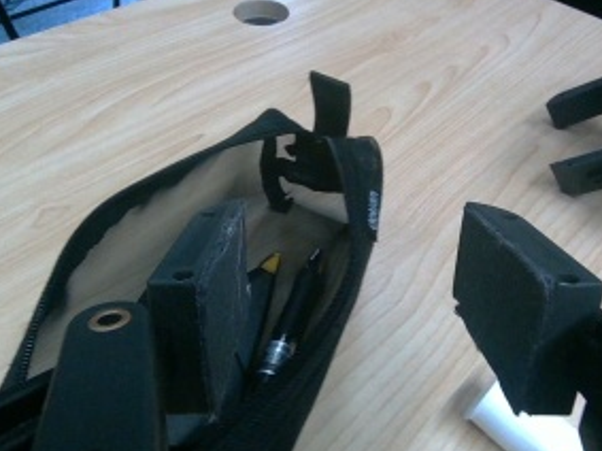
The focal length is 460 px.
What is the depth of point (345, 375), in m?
0.204
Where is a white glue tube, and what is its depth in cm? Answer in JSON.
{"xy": [541, 439], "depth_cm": 17.1}
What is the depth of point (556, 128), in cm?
32.4
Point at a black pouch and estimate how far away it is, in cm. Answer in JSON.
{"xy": [283, 181], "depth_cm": 25.4}
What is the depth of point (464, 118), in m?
0.327
